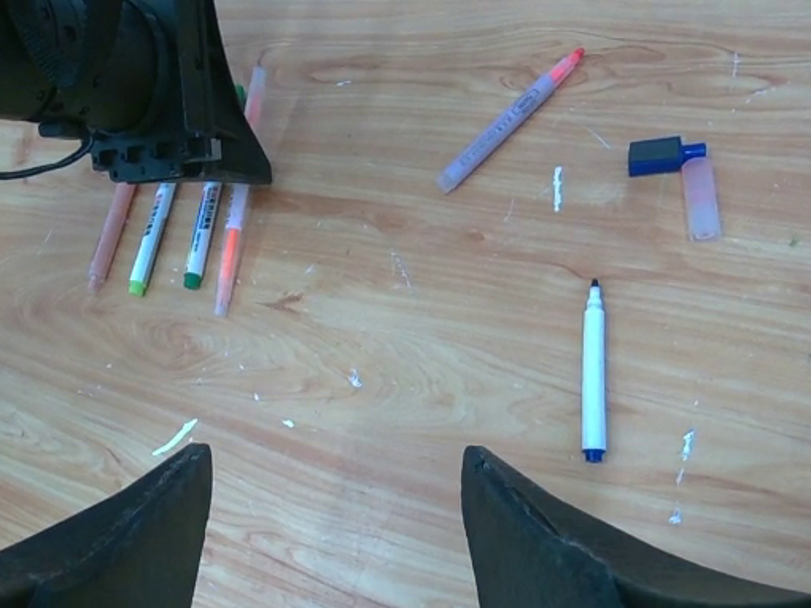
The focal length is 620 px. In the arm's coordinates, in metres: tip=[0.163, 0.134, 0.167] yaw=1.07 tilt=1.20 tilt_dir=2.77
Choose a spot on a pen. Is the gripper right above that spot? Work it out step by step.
Pen: pixel (474, 155)
Where the gripper would land: (437, 516)
Error right in the image ~ 0.031 m
Error up in the image ~ 0.187 m
Image right, in the arm's axes = (cos(yaw), sin(yaw)) = (cos(1.07), sin(1.07)) = (0.480, 0.877)
Image up, in the arm's axes = (-sin(yaw), cos(yaw)) = (-0.877, 0.480)
Move = error right * image right + error up * image up = 0.031 * (0.480, 0.877) + 0.187 * (-0.877, 0.480) = (-0.149, 0.117) m
Goal = tip + move = (0.163, 0.134) + (-0.149, 0.117) = (0.014, 0.251) m
Distance to move = sqrt((-0.149)**2 + 0.117**2) = 0.189 m
Lined up (within 0.02 m)? 0.189 >= 0.02, so no
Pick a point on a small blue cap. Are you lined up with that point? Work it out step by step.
Small blue cap: pixel (660, 155)
Where the gripper would land: (437, 516)
Error right in the image ~ 0.119 m
Error up in the image ~ 0.164 m
Image right, in the arm's axes = (cos(yaw), sin(yaw)) = (cos(1.07), sin(1.07)) = (0.480, 0.877)
Image up, in the arm's axes = (-sin(yaw), cos(yaw)) = (-0.877, 0.480)
Move = error right * image right + error up * image up = 0.119 * (0.480, 0.877) + 0.164 * (-0.877, 0.480) = (-0.087, 0.183) m
Goal = tip + move = (0.163, 0.134) + (-0.087, 0.183) = (0.076, 0.317) m
Distance to move = sqrt((-0.087)**2 + 0.183**2) = 0.203 m
Lined up (within 0.02 m)? 0.203 >= 0.02, so no
